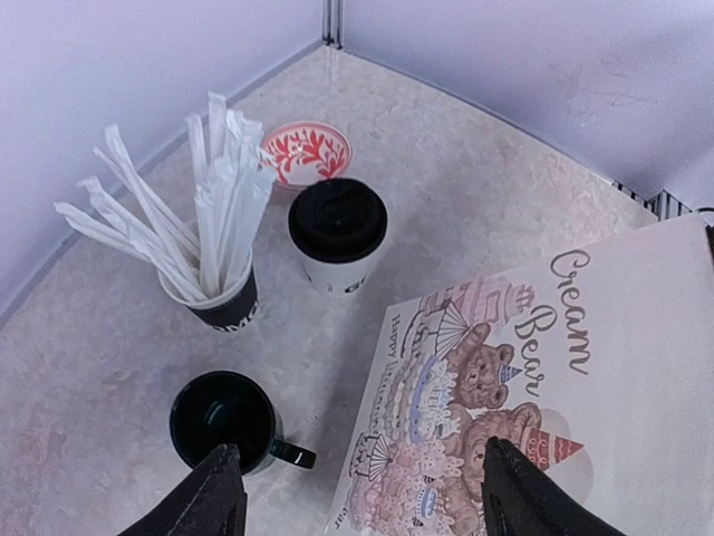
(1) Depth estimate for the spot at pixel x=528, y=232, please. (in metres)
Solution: around 0.493 m
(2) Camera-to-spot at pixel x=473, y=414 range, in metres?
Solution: around 0.202 m
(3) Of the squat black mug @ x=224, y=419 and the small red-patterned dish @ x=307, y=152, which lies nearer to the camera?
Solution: the squat black mug
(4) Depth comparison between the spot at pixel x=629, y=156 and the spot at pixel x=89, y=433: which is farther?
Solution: the spot at pixel x=629, y=156
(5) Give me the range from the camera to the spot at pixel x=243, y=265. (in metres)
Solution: around 0.315 m
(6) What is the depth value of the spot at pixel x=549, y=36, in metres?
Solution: around 0.512 m
